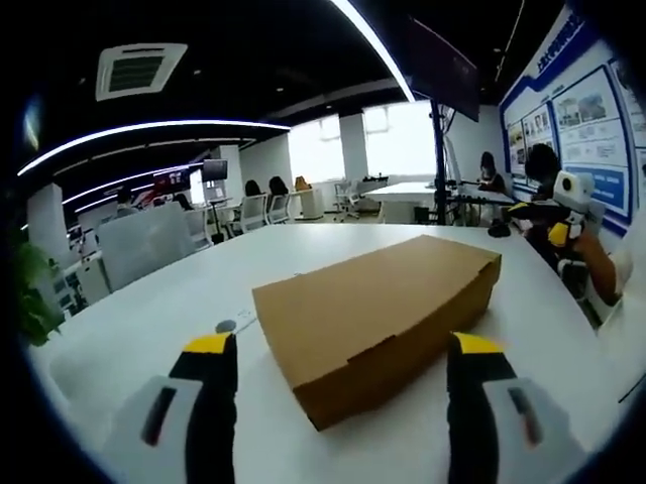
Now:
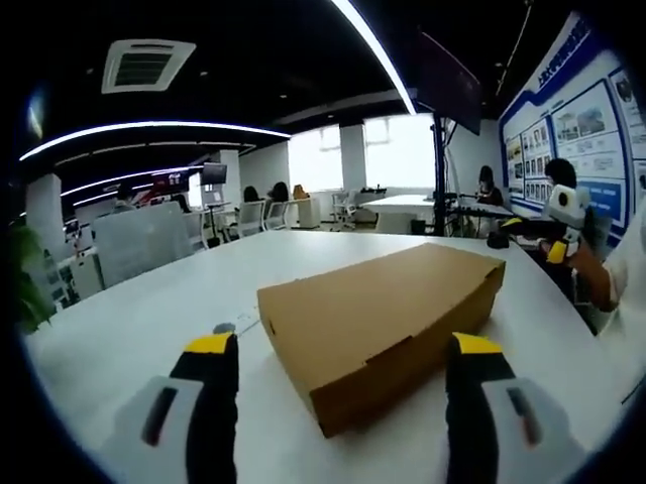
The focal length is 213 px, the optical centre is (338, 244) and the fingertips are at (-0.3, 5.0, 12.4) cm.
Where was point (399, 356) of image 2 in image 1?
[379, 357]
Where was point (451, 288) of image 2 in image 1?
[445, 282]
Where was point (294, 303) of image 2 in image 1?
[286, 301]
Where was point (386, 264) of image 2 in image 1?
[383, 257]
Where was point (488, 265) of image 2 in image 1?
[483, 259]
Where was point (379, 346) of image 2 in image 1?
[363, 345]
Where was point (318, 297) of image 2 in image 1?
[314, 294]
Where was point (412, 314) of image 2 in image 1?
[405, 307]
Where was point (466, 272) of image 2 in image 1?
[461, 266]
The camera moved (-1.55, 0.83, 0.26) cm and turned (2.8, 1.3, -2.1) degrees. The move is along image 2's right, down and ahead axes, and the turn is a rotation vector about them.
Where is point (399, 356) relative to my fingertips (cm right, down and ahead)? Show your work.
In image 1: (379, 357)
Lens distortion: too large to triangulate
Estimated depth ≈ 13.3 cm
Right of the camera ≈ 4.4 cm
Down from the camera ≈ 8.1 cm
From the fingertips = (right, down, depth) − fingertips = (4.4, 8.1, 13.3) − (-0.3, 5.0, 12.4) = (4.7, 3.1, 0.9) cm
Is that point where the fingertips would close? no
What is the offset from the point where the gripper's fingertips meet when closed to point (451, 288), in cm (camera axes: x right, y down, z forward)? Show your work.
In image 1: (445, 282)
Lens distortion: too large to triangulate
Estimated depth ≈ 19.1 cm
Right of the camera ≈ 11.5 cm
Down from the camera ≈ 4.5 cm
From the fingertips = (right, down, depth) − fingertips = (11.5, 4.5, 19.1) − (-0.3, 5.0, 12.4) = (11.8, -0.5, 6.7) cm
Is that point where the fingertips would close? no
